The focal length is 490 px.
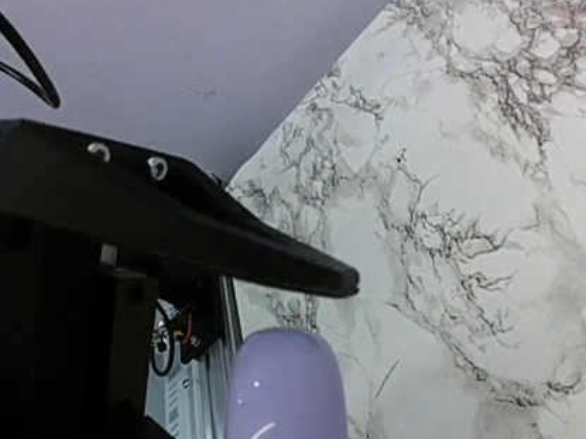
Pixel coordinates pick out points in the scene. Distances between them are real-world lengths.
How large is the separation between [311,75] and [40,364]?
0.616 m

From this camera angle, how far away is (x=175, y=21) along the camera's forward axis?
0.597 m

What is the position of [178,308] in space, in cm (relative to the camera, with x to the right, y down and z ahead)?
(-13.4, 10.4, 55.5)

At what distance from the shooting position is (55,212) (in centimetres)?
8.9

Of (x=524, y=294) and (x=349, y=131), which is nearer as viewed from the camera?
(x=524, y=294)

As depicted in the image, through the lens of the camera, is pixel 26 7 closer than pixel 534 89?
No

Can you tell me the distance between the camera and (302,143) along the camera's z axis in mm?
550

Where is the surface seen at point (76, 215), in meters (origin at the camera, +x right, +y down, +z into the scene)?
(-0.042, -0.001, 0.089)

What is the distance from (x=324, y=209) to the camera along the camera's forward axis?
45.0 cm

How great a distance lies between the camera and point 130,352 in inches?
5.65

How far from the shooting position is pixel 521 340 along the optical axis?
0.236 meters

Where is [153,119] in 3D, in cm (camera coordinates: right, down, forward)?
(-19.7, -14.4, 66.5)

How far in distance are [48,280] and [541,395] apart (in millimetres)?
223

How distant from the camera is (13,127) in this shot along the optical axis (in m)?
0.089

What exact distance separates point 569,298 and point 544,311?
1.6 centimetres

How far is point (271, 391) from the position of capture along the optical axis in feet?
0.236

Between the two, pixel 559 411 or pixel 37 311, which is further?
pixel 559 411

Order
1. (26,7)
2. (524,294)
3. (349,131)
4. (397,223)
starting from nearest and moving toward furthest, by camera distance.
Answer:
1. (524,294)
2. (397,223)
3. (349,131)
4. (26,7)

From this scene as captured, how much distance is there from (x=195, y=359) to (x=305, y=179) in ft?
0.726

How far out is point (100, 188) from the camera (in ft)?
0.290

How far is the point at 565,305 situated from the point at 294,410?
0.697ft

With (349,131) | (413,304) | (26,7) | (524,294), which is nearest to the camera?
(524,294)

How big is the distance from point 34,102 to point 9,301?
2.025ft
